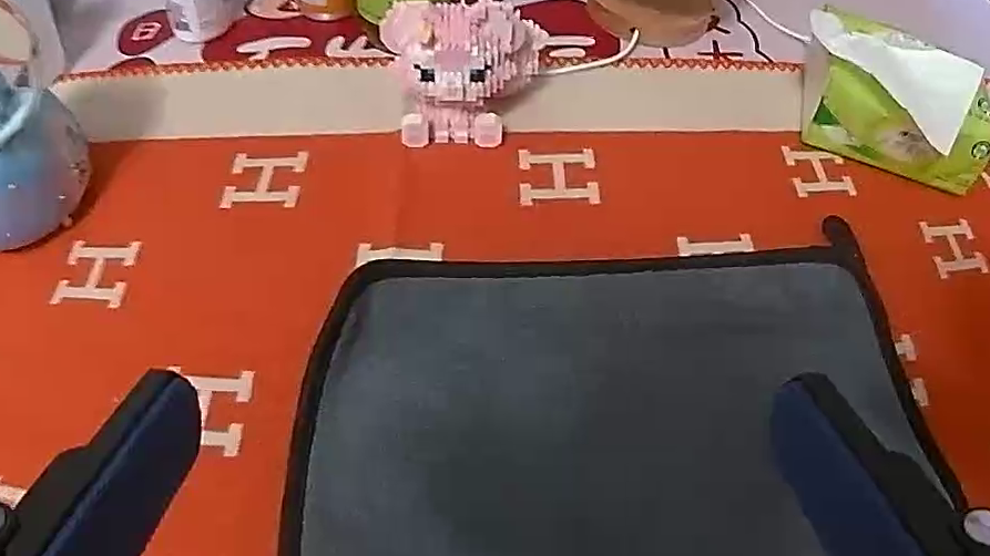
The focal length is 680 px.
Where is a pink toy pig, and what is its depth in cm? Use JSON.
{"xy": [460, 55], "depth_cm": 37.4}
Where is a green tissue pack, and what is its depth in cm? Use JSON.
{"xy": [891, 101], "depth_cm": 35.9}
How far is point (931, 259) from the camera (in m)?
0.36
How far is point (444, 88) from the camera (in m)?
0.38
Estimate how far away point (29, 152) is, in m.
0.32
